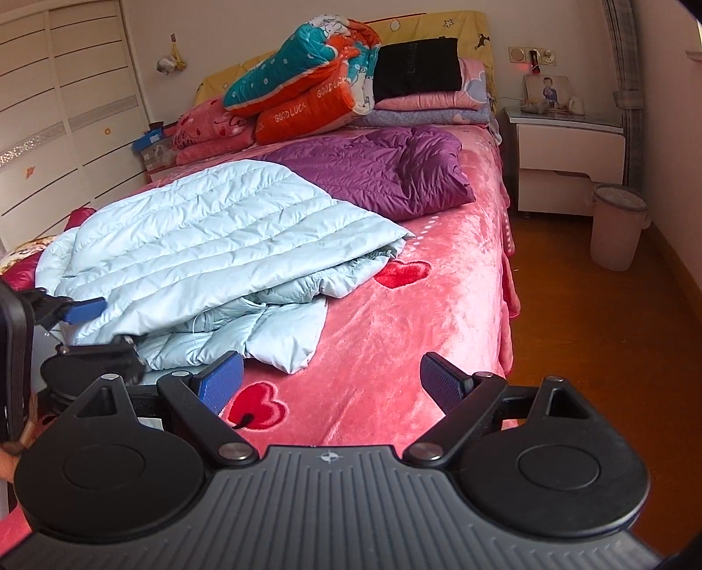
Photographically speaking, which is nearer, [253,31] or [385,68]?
[385,68]

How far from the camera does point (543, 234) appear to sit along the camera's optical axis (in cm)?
110.5

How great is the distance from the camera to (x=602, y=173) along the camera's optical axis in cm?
89.4

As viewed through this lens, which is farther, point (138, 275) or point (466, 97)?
point (466, 97)

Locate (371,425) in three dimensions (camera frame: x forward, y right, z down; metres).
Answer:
(0.194, 0.023, 0.094)

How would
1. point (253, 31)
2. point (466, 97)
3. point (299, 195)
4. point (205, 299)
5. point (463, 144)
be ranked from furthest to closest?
point (253, 31)
point (466, 97)
point (463, 144)
point (299, 195)
point (205, 299)

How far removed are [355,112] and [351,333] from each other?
106.0 cm

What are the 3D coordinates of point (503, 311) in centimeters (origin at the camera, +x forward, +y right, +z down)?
(40.8, 23.2, 4.4)

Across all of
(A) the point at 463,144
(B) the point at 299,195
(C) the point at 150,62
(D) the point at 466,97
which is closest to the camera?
(B) the point at 299,195

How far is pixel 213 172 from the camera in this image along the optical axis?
42.1 cm

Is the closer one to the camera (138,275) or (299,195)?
(138,275)

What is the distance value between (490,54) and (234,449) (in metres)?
1.630

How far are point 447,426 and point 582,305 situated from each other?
0.993 metres

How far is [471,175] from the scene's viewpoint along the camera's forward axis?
581 mm

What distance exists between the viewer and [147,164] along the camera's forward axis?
2.192 metres

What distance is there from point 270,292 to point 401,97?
112.6cm

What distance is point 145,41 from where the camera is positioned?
1.821 metres

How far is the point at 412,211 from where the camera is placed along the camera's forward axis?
417 millimetres

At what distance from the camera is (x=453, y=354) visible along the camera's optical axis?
0.247 metres

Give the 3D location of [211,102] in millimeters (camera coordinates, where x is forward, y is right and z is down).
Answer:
(1473, -669, -956)

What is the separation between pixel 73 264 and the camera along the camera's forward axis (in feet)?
0.956

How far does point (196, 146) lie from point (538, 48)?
1841 mm

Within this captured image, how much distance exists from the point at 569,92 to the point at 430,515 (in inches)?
68.85
